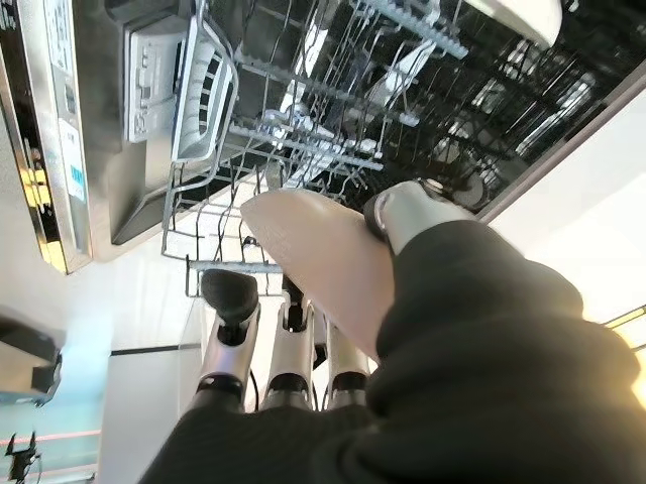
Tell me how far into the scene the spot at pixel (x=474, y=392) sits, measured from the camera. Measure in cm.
Depth: 4.7 cm.
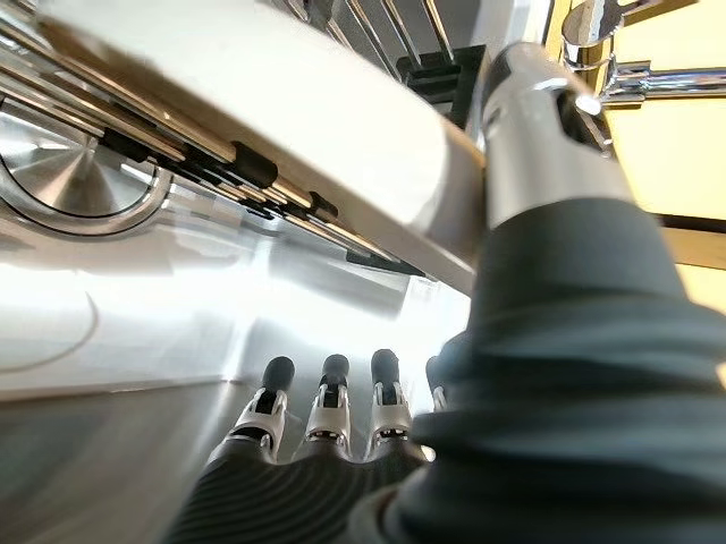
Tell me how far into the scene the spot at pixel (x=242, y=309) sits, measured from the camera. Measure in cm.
Depth: 37.9 cm.
